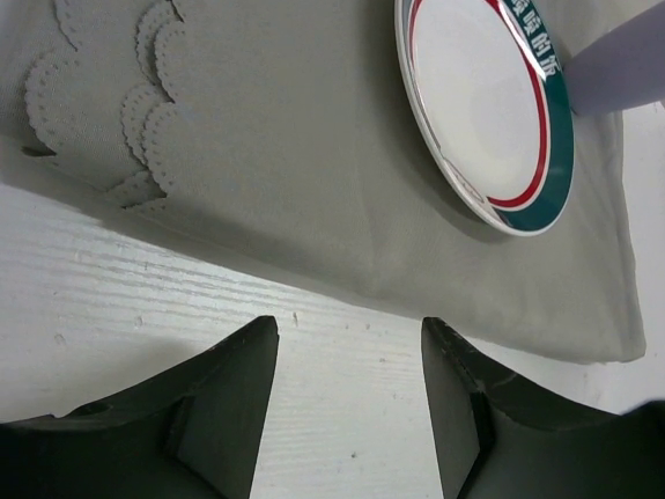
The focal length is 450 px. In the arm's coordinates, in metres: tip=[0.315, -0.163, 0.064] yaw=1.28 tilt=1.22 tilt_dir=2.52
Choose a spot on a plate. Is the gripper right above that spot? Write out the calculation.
Plate: pixel (481, 73)
Where the gripper would land: (268, 337)
Error right in the picture: about 0.142 m
Error up in the picture: about 0.184 m
Picture right, in the arm's axes = (cos(yaw), sin(yaw)) = (cos(1.28), sin(1.28)) = (0.287, 0.958)
Picture up, in the arm's axes = (-sin(yaw), cos(yaw)) = (-0.958, 0.287)
Move = error right * picture right + error up * picture up = 0.142 * (0.287, 0.958) + 0.184 * (-0.958, 0.287) = (-0.136, 0.189) m
Goal = tip + move = (0.315, -0.163) + (-0.136, 0.189) = (0.179, 0.026) m
Distance to move = sqrt((-0.136)^2 + 0.189^2) = 0.233 m
Lined up (within 0.02 m)? 0.233 >= 0.02, so no
